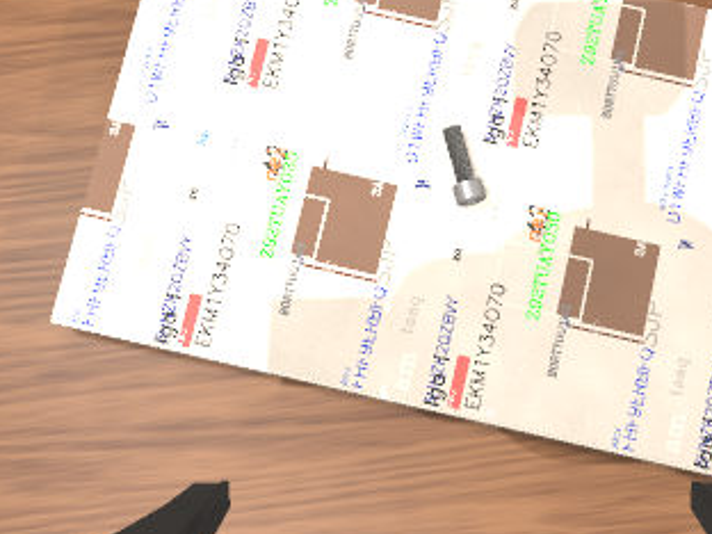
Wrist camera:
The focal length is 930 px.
Input: Estimate the real-world distance between the bolt at (462,167) and the book at (352,213).
Output: 36 mm
Input: I'd like the distance from the camera to the bolt at (462,167).
Output: 281 mm
Input: Work out how far the book at (352,213) is from the camera's viewpoint.
Output: 287 mm
Input: what is distance of point (599,90) to the camera
Output: 291 mm
Input: How far does point (562,375) sit from point (12,473)?
Output: 172 mm
